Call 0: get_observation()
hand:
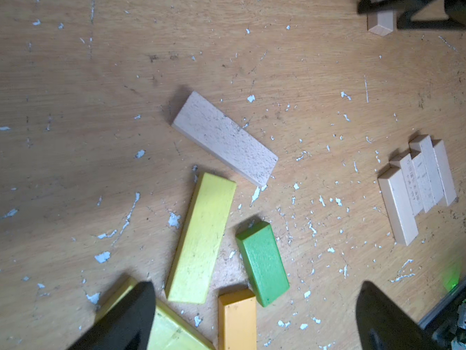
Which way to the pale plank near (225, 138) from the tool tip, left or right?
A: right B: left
B
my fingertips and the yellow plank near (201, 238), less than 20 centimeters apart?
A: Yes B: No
A
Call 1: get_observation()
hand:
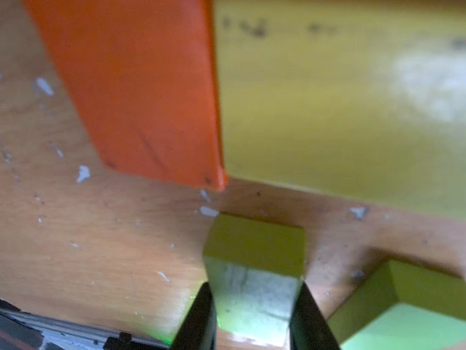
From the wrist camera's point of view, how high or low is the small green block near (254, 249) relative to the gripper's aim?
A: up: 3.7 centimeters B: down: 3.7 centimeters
A
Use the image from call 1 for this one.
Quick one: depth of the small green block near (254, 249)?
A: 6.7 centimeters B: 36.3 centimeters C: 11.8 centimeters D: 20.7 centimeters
A
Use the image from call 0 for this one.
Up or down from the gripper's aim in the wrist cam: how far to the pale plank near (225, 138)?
Up: 1.9 centimeters
